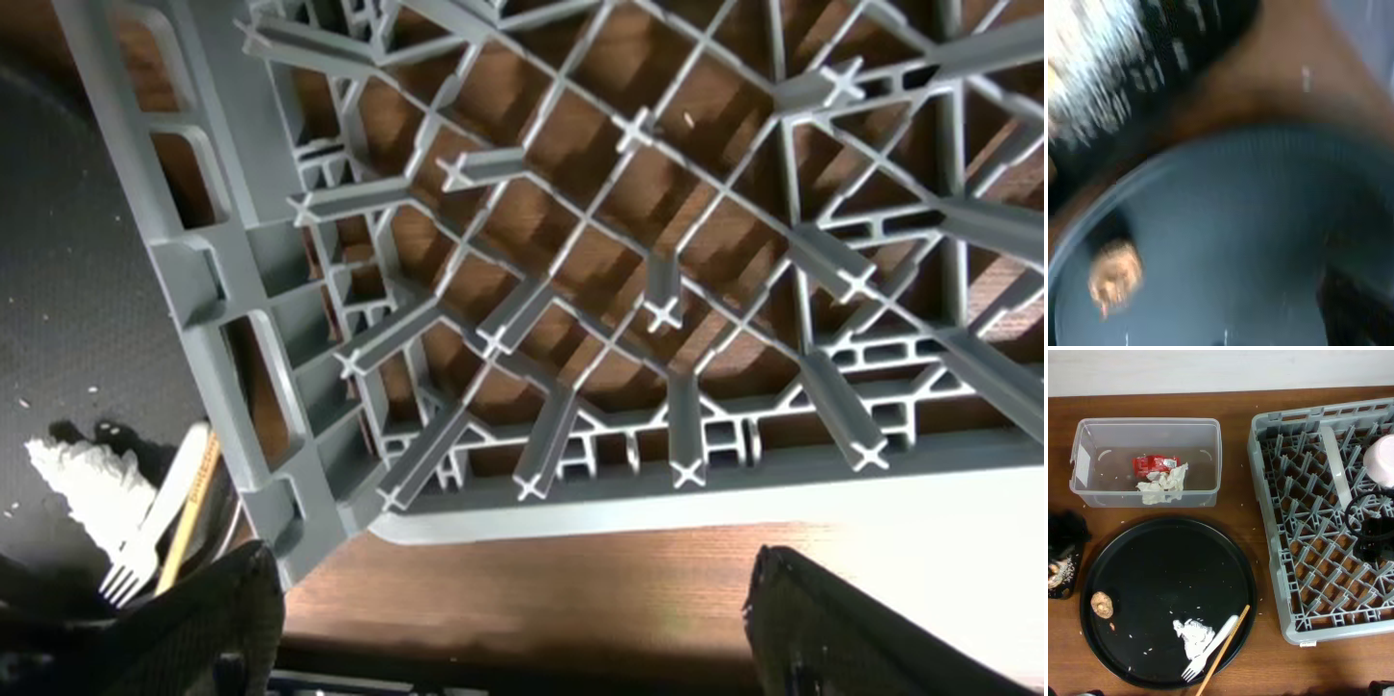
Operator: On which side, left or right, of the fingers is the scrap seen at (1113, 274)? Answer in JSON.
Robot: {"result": "left"}
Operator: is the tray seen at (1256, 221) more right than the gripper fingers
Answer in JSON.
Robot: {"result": true}
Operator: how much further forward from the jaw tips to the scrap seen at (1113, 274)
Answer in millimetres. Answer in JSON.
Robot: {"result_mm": 107}
